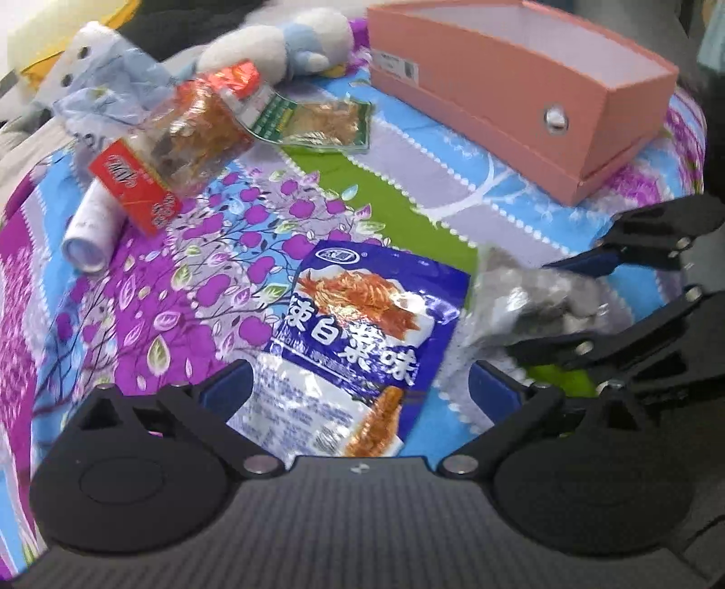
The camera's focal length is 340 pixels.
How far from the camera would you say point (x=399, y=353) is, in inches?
7.4 inches

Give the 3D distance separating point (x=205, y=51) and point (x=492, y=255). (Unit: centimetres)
44.1 centimetres

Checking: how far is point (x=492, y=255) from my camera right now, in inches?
7.8 inches

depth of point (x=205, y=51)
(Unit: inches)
13.5 inches

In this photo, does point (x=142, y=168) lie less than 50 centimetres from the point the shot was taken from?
Yep

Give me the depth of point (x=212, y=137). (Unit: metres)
0.309 metres

